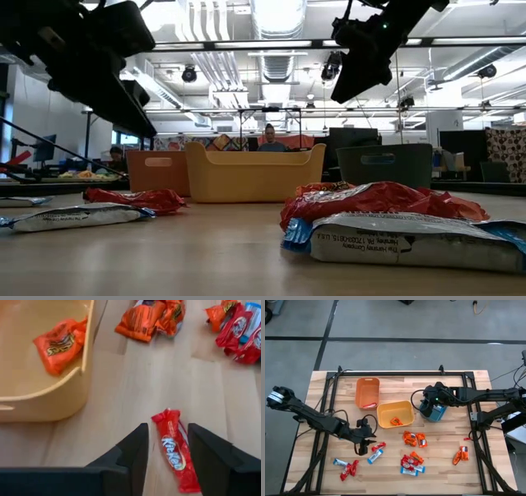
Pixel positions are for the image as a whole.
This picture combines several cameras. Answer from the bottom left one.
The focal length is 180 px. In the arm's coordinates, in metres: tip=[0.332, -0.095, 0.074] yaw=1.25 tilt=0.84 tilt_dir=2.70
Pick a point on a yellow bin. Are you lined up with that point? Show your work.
Yellow bin: pixel (42, 403)
Where the gripper would land if lowered vertically: (152, 454)
Gap right in the image: about -0.087 m
Gap up in the image: about 0.021 m
Image right, in the arm's axes = (cos(yaw), sin(yaw)) = (cos(1.25), sin(1.25)) = (0.315, 0.949)
Image up, in the arm's axes = (-sin(yaw), cos(yaw)) = (-0.949, 0.315)
Move = gap right * image right + gap up * image up = -0.087 * (0.315, 0.949) + 0.021 * (-0.949, 0.315) = (-0.047, -0.076) m
Target = tip + move = (0.332, -0.095) + (-0.047, -0.076) = (0.285, -0.171) m
Length of the move = sqrt((-0.047)^2 + (-0.076)^2) = 0.089 m
Lined up (within 0.02 m)? 0.089 >= 0.02, so no
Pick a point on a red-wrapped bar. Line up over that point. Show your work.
Red-wrapped bar: pixel (175, 457)
Where the gripper would land if lowered vertically: (152, 454)
Gap right in the image: about 0.019 m
Gap up in the image: about -0.005 m
Image right, in the arm's axes = (cos(yaw), sin(yaw)) = (cos(1.25), sin(1.25)) = (0.315, 0.949)
Image up, in the arm's axes = (-sin(yaw), cos(yaw)) = (-0.949, 0.315)
Move = gap right * image right + gap up * image up = 0.019 * (0.315, 0.949) + (-0.005) * (-0.949, 0.315) = (0.011, 0.016) m
Target = tip + move = (0.332, -0.095) + (0.011, 0.016) = (0.343, -0.079) m
Length of the move = sqrt(0.011^2 + 0.016^2) = 0.019 m
Lined up already (within 0.02 m)? 0.019 < 0.02, so yes
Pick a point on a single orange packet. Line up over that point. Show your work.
Single orange packet: pixel (58, 344)
Where the gripper would land if lowered vertically: (152, 454)
Gap right in the image: about -0.110 m
Gap up in the image: about 0.113 m
Image right, in the arm's axes = (cos(yaw), sin(yaw)) = (cos(1.25), sin(1.25)) = (0.315, 0.949)
Image up, in the arm's axes = (-sin(yaw), cos(yaw)) = (-0.949, 0.315)
Move = gap right * image right + gap up * image up = -0.110 * (0.315, 0.949) + 0.113 * (-0.949, 0.315) = (-0.142, -0.069) m
Target = tip + move = (0.332, -0.095) + (-0.142, -0.069) = (0.190, -0.164) m
Length of the move = sqrt((-0.142)^2 + (-0.069)^2) = 0.158 m
Lined up already (within 0.02 m)? 0.158 >= 0.02, so no
